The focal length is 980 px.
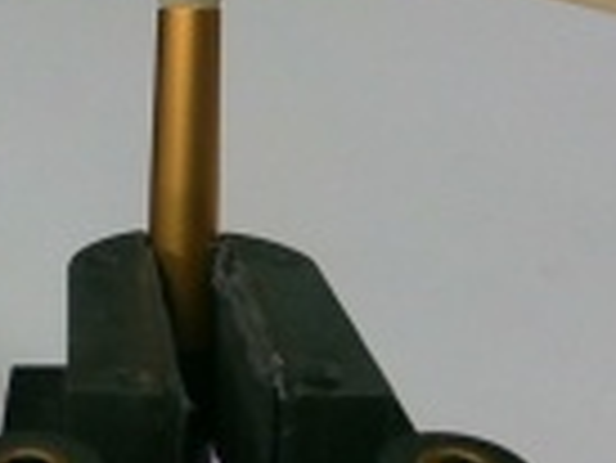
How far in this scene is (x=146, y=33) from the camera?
0.460m

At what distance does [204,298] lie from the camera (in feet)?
0.295

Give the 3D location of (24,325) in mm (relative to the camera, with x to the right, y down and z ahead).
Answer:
(-94, 32, 315)

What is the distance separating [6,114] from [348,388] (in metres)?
0.371

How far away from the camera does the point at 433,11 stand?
449 mm

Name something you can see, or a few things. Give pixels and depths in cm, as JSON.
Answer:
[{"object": "brush", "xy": [186, 119], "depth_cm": 8.7}]

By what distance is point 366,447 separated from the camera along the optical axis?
76mm

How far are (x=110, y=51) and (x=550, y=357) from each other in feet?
0.829

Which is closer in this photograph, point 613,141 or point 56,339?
point 56,339

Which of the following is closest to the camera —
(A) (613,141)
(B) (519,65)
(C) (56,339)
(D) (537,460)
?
(D) (537,460)

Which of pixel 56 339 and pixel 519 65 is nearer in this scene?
pixel 56 339

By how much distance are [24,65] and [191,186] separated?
38.9 cm

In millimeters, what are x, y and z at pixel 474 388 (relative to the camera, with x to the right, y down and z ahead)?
(44, 44, 284)

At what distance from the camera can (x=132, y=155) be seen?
385 mm

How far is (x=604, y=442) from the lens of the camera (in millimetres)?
267

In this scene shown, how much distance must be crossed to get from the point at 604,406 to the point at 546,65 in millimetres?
171

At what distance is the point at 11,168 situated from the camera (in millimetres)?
384

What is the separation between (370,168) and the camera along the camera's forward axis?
14.35 inches
